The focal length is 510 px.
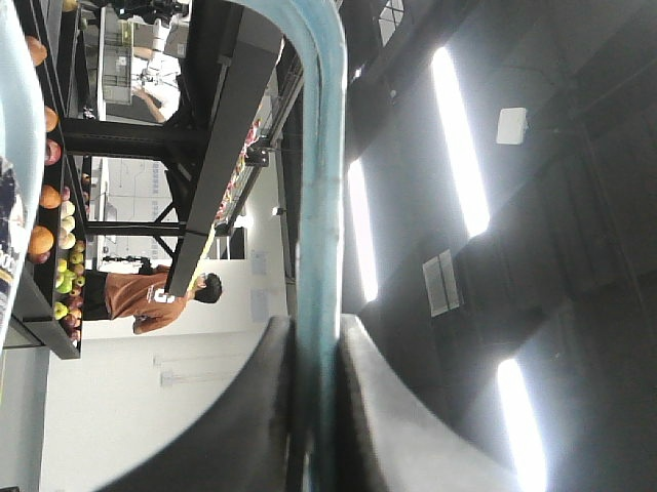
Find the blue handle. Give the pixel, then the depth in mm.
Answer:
(320, 154), 96 mm

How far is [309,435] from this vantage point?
3.88 inches

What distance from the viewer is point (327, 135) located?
0.097 m

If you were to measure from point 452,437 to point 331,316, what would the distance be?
4.2 cm

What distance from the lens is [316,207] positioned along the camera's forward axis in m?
0.097

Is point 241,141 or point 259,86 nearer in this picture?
point 259,86

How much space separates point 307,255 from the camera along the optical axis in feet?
0.329

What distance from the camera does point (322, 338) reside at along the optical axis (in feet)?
0.355

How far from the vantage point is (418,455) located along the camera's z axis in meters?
0.067

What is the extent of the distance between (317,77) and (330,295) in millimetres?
44

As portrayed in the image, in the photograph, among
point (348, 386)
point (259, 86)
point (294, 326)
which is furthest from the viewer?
point (259, 86)

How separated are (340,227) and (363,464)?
5.1 cm

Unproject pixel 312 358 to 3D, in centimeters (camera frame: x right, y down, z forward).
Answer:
(-0.1, 2.8, 10.4)

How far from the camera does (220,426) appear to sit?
7.3 centimetres

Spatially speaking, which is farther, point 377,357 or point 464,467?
point 377,357

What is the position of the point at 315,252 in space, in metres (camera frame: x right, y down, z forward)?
(0.000, 0.006, 0.099)

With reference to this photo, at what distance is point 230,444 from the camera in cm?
6.8
